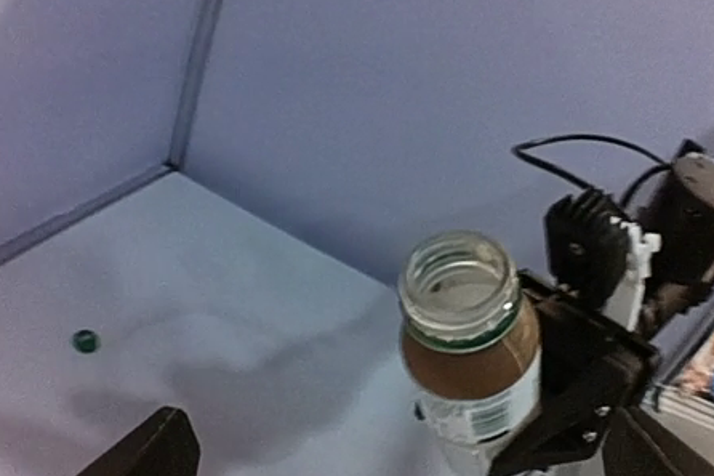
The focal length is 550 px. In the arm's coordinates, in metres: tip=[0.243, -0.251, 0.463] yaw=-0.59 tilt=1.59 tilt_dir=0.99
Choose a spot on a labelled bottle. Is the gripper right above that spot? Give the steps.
Labelled bottle: at (471, 332)
Where the gripper would land: below the picture
Gap right in the picture ≈ 0.030 m
Gap up in the picture ≈ 0.061 m
Picture right, in the arm's axes = (cos(yaw), sin(yaw)) = (cos(-0.59), sin(-0.59)) = (0.831, -0.556)
Picture up, in the arm's axes = (-sin(yaw), cos(yaw)) = (0.556, 0.831)
Move = gap right × picture right + gap up × picture up = 0.030 × (0.831, -0.556) + 0.061 × (0.556, 0.831) = (0.059, 0.034) m
New position = tip + move = (0.243, -0.251) + (0.059, 0.034) = (0.302, -0.217) m
Distance to move = √(0.059² + 0.034²) = 0.068 m
Lined up (within 0.02 m)? 0.068 ≥ 0.02, so no
